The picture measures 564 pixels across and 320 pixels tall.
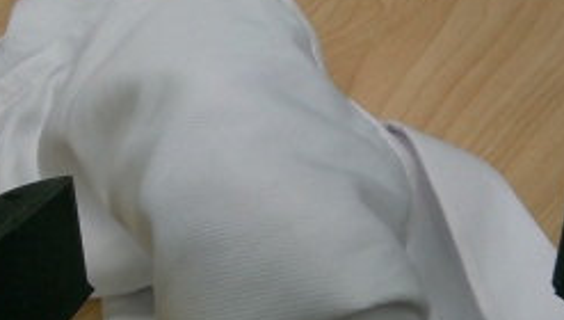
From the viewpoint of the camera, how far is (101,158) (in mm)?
115

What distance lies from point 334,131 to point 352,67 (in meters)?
0.142

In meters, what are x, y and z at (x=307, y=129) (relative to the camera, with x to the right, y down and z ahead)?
(0.005, -0.006, 0.098)

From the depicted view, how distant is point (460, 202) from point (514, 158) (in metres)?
0.065

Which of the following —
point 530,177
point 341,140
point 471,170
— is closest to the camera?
point 341,140

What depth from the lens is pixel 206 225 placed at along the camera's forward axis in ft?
0.274

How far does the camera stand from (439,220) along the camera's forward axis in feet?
0.484

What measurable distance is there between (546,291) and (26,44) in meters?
0.170

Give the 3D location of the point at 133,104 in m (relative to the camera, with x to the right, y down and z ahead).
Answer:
(-0.033, -0.012, 0.108)

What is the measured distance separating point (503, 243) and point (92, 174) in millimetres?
116

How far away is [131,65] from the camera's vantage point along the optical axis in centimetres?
11.2

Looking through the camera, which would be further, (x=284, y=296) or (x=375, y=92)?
(x=375, y=92)

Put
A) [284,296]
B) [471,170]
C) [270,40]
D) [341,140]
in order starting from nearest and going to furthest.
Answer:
[284,296] < [341,140] < [270,40] < [471,170]

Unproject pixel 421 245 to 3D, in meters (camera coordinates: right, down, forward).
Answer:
(0.041, 0.025, 0.146)

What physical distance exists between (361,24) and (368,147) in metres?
0.168

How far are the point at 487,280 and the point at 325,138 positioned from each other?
7.2 cm

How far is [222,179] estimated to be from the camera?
0.285ft

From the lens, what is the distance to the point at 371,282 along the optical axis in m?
0.077

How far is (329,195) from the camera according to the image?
85 millimetres

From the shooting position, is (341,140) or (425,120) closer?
(341,140)

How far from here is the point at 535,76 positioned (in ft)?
0.763

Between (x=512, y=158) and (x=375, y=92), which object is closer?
(x=512, y=158)

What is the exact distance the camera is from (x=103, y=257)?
0.135 m
